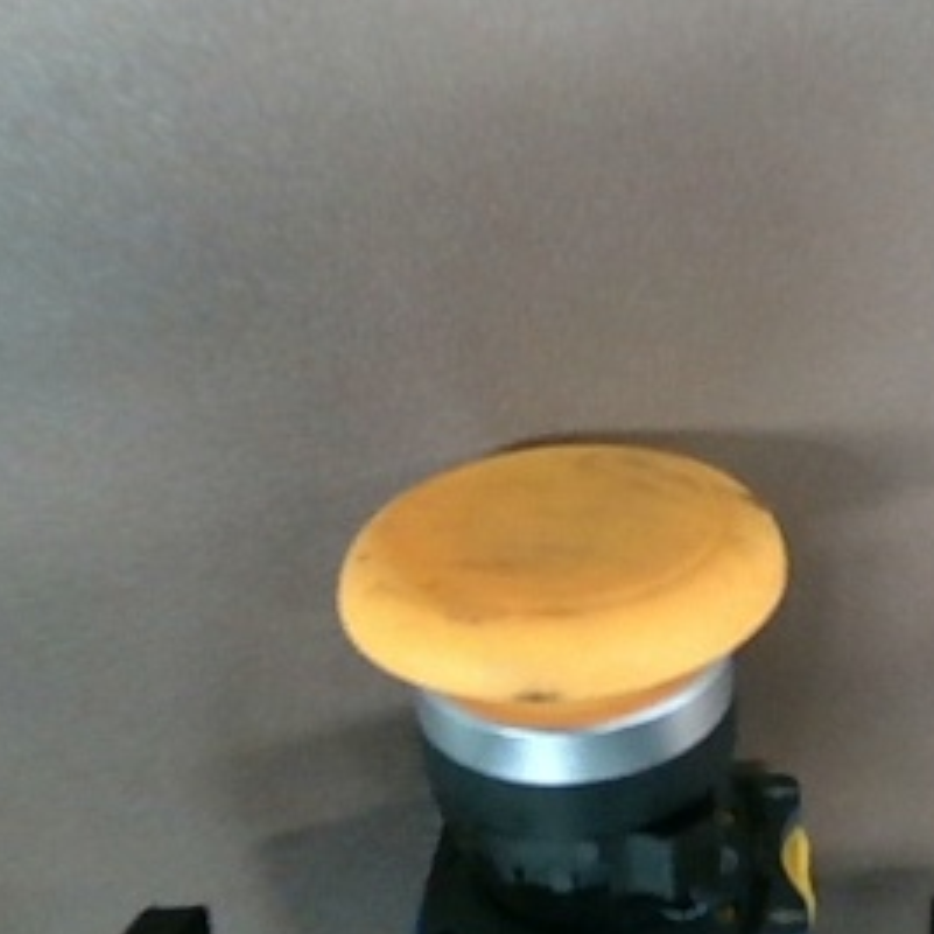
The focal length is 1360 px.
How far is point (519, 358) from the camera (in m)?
0.134
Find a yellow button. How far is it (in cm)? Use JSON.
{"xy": [554, 582], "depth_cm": 11.4}
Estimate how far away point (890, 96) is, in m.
0.124
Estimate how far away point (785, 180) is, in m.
0.127
